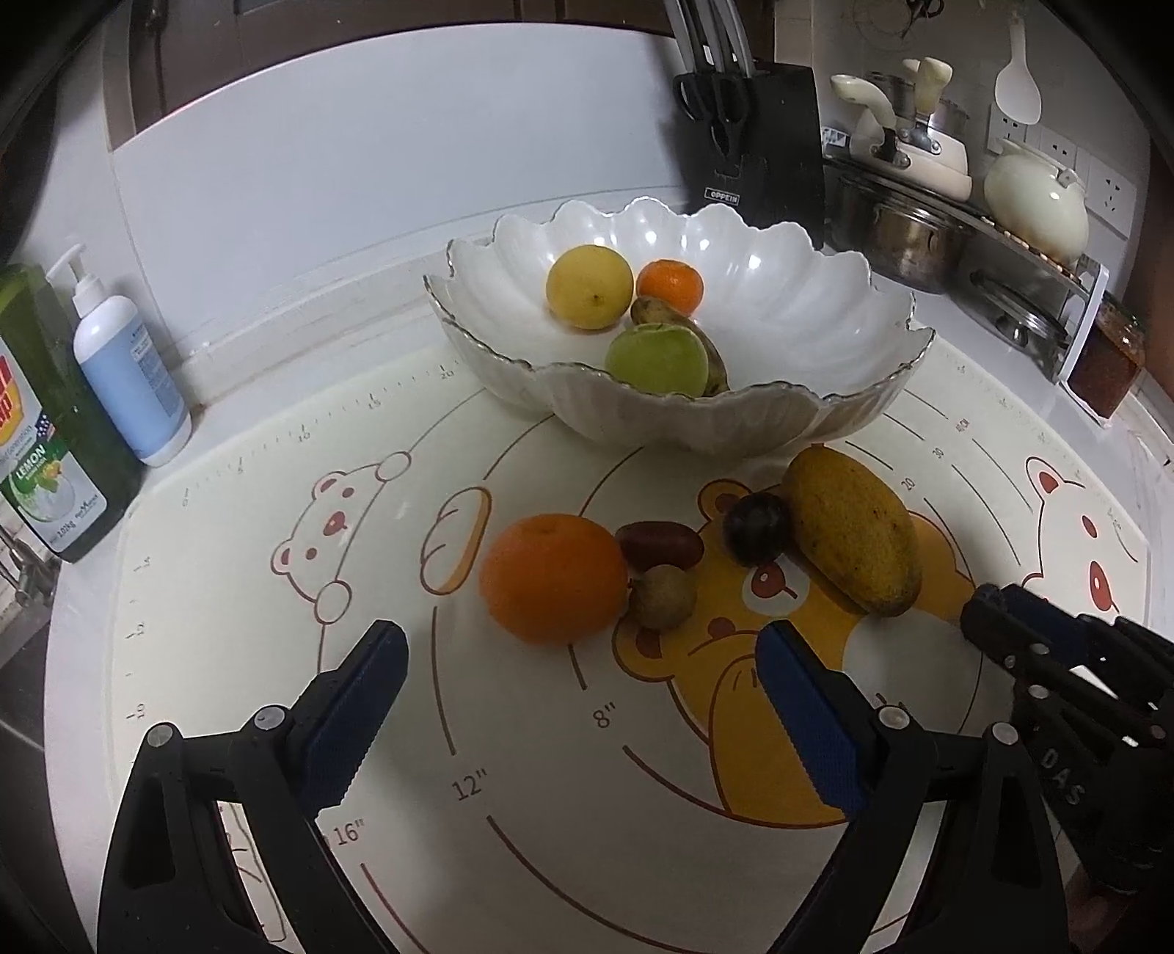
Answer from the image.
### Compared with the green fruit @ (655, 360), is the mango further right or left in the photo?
right

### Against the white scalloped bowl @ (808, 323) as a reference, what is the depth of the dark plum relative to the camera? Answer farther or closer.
closer

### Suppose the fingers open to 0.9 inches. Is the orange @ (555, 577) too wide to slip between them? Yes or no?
Yes

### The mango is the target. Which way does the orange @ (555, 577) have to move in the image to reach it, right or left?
right

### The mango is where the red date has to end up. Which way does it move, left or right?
right

